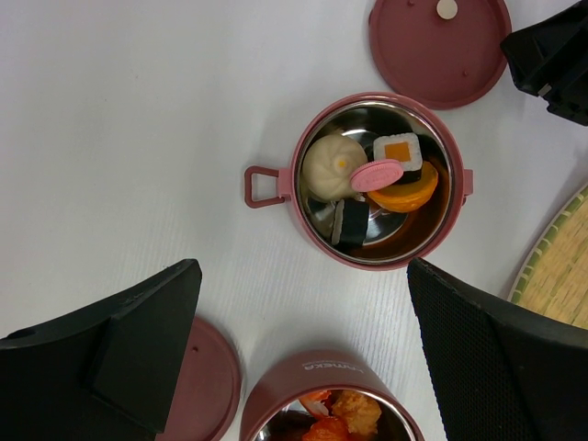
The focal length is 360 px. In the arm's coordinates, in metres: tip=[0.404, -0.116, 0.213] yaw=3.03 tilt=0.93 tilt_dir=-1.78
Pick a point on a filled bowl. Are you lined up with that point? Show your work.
Filled bowl: pixel (402, 237)
Where the gripper would land if lowered vertically: (275, 251)
Offset right in the picture ≈ 0.115 m
Offset up in the picture ≈ 0.013 m
Picture right, in the arm's axes = (cos(yaw), sin(yaw)) = (cos(3.03), sin(3.03)) = (-0.994, 0.111)
Picture up, in the arm's axes = (-sin(yaw), cos(yaw)) = (-0.111, -0.994)
Move = offset right · picture right + offset up · picture up = 0.115 · (-0.994, 0.111) + 0.013 · (-0.111, -0.994) = (-0.116, 0.000) m
Target = tip + move = (0.404, -0.116) + (-0.116, 0.000) = (0.288, -0.116) m
Length of the move = √((-0.116)² + 0.000²) = 0.116 m
Lined up (within 0.02 m)? 0.116 ≥ 0.02, so no
